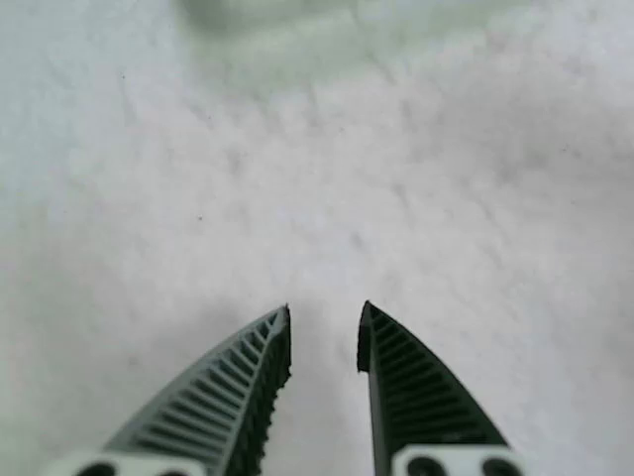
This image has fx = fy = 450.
Question: How far does the point at x=476, y=434 lie from the point of view of this shot? In centimeters, please. Digits only.
Answer: 8.3

Question: How far do you reckon the point at x=569, y=191 is from the point at x=546, y=196? In centimeters, please. Digits only.
Answer: 0.7

Question: The point at x=391, y=254 to the point at x=427, y=27, how far? In centimeters, please. Digits only.
Answer: 8.2

Question: What depth would a depth sensor at the camera report for the point at x=546, y=196? In centimeters, please. Digits only.
Answer: 14.1

Question: Estimate the distance that separates the point at x=74, y=401 and the point at x=323, y=187. In centimeters, please. Digits only.
Answer: 11.2

Question: Does the point at x=427, y=27 lie beyond 22 cm of the camera? Yes or no?
Answer: No

Question: distance from camera to the point at x=391, y=254? In centimeters, please. Digits only.
Answer: 14.4

